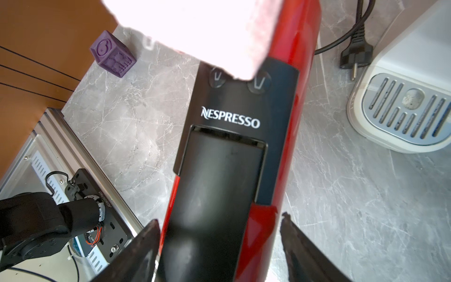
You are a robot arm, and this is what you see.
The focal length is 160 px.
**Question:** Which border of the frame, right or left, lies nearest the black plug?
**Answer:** right

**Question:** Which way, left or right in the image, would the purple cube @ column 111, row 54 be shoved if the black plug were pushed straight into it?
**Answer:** left

